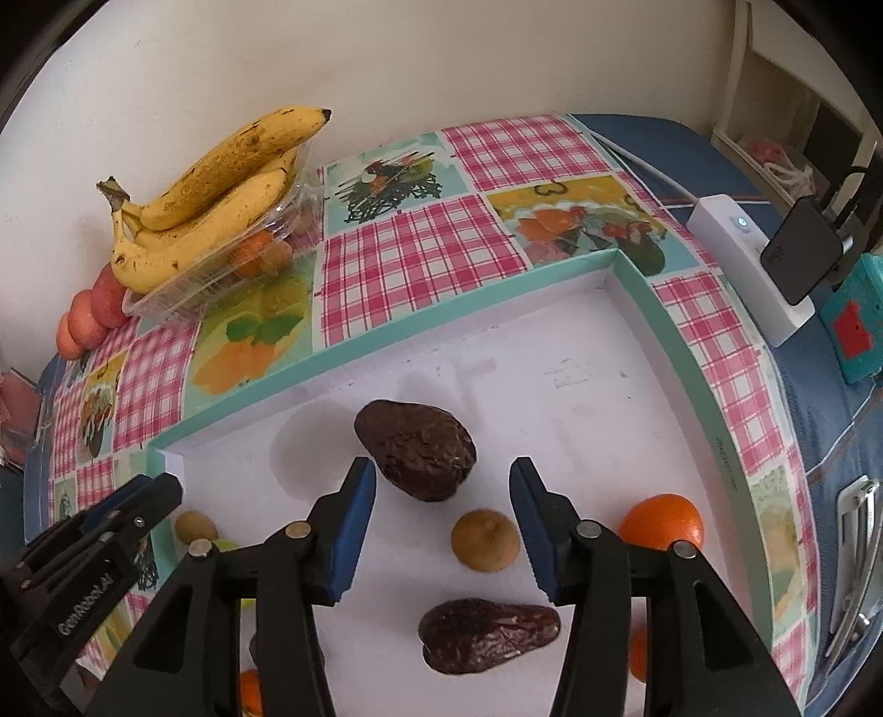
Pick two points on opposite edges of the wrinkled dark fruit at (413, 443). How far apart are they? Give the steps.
True span ≈ 3.4 cm
Edge pixels: (387, 478), (440, 409)
Apparent span = √((440 - 387)² + (478 - 409)²) = 87 px
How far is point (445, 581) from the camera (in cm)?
12.7
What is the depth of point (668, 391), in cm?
13.8
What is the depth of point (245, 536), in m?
0.147
